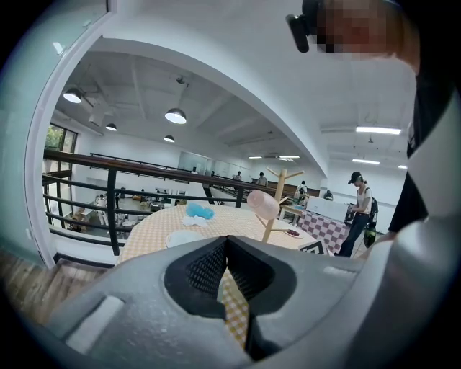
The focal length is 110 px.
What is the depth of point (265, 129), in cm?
458.0
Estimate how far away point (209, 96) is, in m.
3.14
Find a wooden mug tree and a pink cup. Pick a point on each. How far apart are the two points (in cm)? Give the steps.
Wooden mug tree: at (282, 177), depth ~ 35.1 cm
Pink cup: at (263, 204), depth ~ 28.5 cm
Gap across the image ~ 12.0 cm
Depth gap = 35.1 - 28.5 = 6.6 cm
Distance = sqrt(gap across the image**2 + depth gap**2) = sqrt(12.0**2 + 6.6**2) = 13.7 cm
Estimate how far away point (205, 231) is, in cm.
48.7
